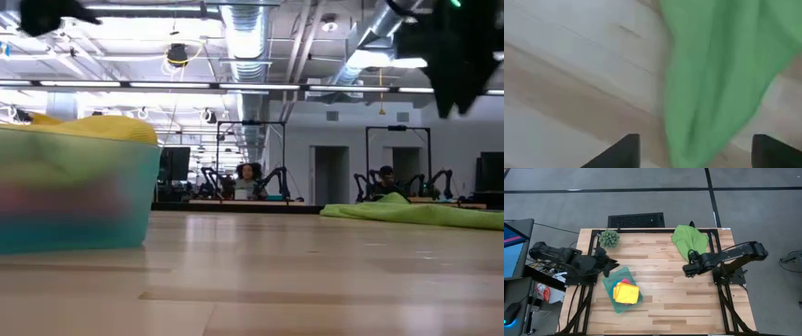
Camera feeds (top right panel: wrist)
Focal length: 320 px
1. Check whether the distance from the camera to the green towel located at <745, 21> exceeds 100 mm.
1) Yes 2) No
1)
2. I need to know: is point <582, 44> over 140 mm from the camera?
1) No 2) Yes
2)
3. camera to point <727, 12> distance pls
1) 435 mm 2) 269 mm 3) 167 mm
2)
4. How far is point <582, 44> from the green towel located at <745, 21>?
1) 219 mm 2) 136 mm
2)
